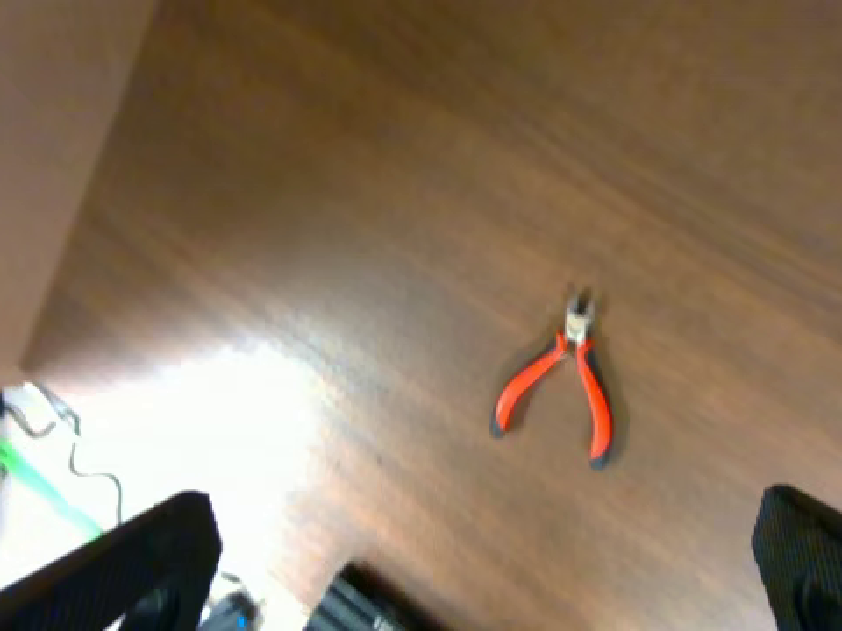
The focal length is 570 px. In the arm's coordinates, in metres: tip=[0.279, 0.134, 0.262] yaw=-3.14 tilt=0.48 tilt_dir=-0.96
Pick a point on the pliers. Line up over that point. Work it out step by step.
Pliers: at (572, 335)
Going straight down, the gripper lands at: (613, 345)
Gap right in the picture: about -0.024 m
Gap up in the picture: about 0.006 m
Picture right, in the arm's axes = (cos(yaw), sin(yaw)) = (cos(-3.14), sin(-3.14)) = (-1.000, -0.002)
Picture up, in the arm's axes = (-sin(yaw), cos(yaw)) = (0.002, -1.000)
Move = gap right * picture right + gap up * picture up = -0.024 * (-1.000, -0.002) + 0.006 * (0.002, -1.000) = (0.024, -0.006) m
Target = tip + move = (0.279, 0.134) + (0.024, -0.006) = (0.303, 0.128) m
Length of the move = sqrt(0.024^2 + (-0.006)^2) = 0.025 m
Lined up already (within 0.02 m)? 0.025 >= 0.02, so no
